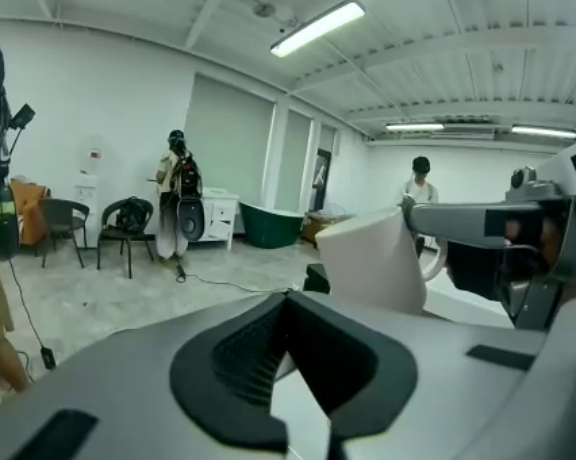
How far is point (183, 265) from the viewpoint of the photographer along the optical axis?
2.153m

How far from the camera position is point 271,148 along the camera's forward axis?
352.9cm

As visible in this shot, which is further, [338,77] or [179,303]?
[338,77]

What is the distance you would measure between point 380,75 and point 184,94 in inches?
113.42

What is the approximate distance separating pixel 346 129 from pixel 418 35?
10.813 feet

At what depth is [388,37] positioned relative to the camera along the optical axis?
4.982ft

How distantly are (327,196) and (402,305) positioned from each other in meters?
4.850

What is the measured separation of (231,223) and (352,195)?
12.222 ft

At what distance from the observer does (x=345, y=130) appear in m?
4.590

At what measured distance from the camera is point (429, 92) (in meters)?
2.453

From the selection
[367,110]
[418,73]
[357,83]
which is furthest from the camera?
[367,110]

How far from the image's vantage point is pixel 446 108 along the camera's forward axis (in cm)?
259.8

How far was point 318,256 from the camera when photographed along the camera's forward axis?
3301 millimetres

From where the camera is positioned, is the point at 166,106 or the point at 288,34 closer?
the point at 288,34

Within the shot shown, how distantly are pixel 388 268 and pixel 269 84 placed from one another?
153.93 inches

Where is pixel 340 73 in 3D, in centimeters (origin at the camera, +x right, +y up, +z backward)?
(76.7, 217.6, -231.9)

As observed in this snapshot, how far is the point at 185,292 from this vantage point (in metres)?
1.728

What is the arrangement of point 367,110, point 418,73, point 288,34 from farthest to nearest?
point 367,110, point 418,73, point 288,34

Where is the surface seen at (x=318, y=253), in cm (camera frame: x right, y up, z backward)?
(50.6, -40.0, -341.5)

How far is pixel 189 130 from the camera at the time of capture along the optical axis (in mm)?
2550

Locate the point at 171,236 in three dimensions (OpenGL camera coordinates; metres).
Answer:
(-1.252, -0.096, -2.021)

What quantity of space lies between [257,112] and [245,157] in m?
0.847
